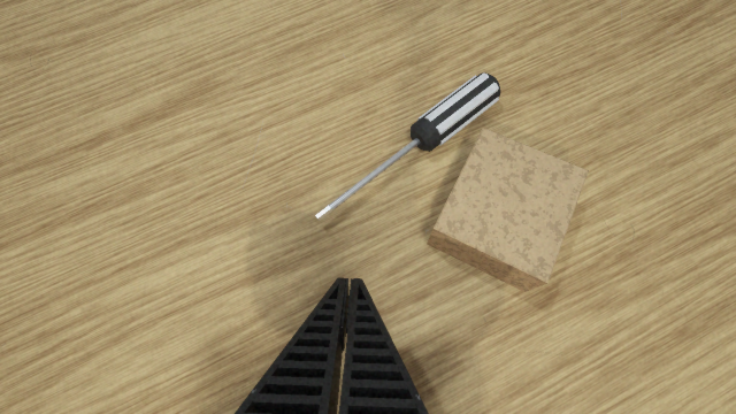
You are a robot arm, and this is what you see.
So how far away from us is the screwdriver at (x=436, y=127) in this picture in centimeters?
22.2 cm

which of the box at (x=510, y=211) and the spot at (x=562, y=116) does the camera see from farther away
the spot at (x=562, y=116)

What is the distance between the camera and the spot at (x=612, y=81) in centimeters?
25.4 cm

